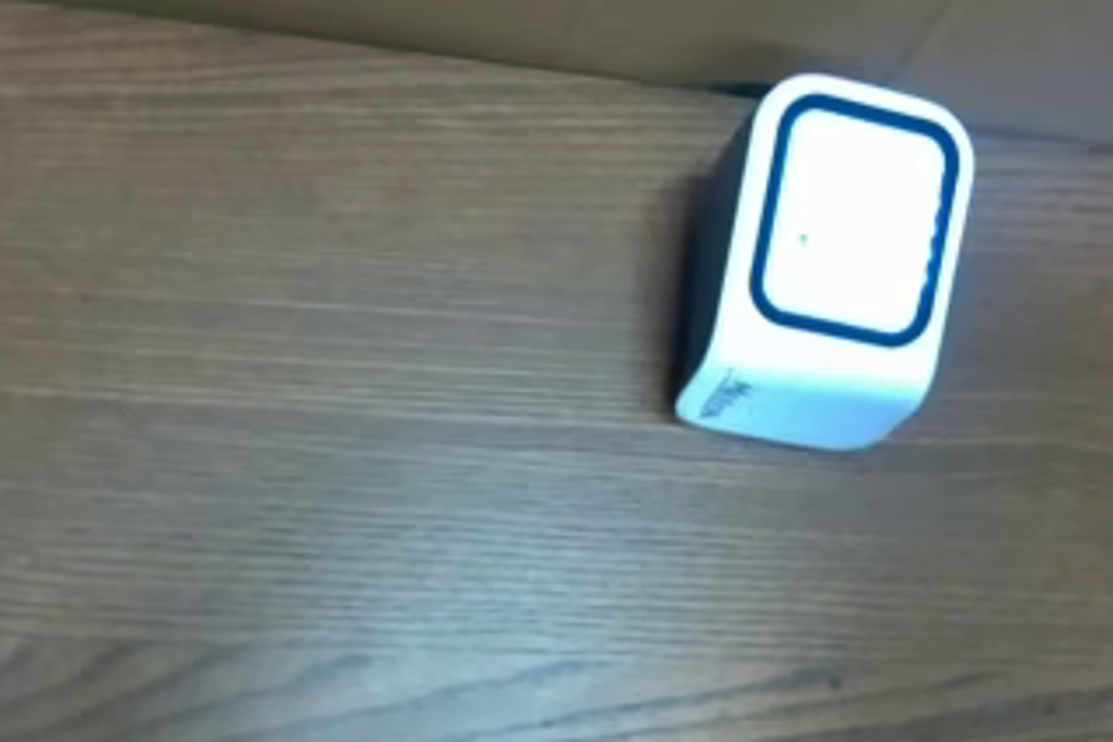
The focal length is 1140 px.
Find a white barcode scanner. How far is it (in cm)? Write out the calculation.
Position in the image: (827, 229)
Edge pixels: (785, 444), (857, 87)
Span in the image = √((857 − 785)² + (444 − 87)²) = 364 px
Physical span ≈ 13.8 cm
Depth = focal length × physical span / span in the image = 1140 × 13.8 / 364 = 43.2 cm
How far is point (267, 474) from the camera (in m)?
0.428
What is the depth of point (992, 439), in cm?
49.9
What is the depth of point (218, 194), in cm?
45.1
